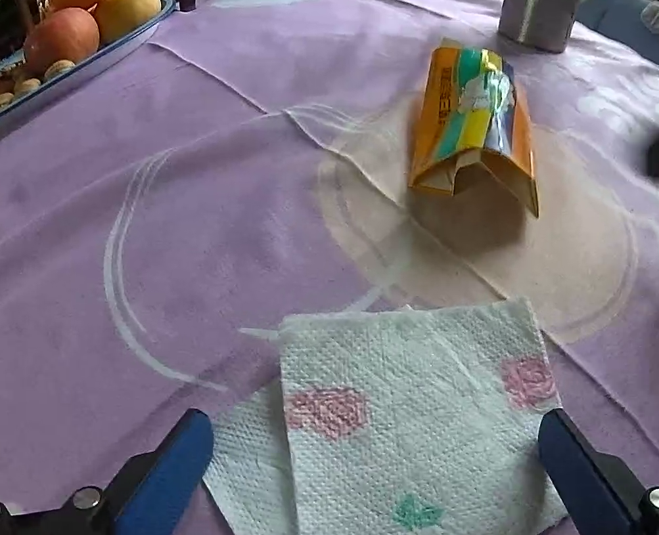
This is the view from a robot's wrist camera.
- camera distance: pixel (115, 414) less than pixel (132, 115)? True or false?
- true
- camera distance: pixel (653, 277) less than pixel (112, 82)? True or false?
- true
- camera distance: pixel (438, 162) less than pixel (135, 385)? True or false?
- false
